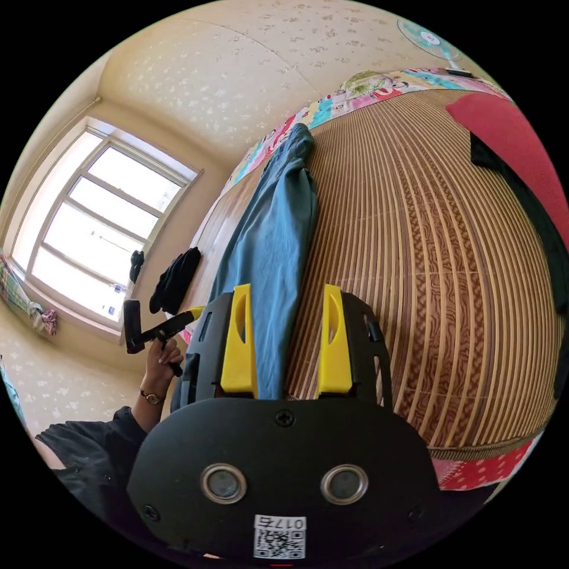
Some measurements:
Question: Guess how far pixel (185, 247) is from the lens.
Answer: Around 53.6 in.

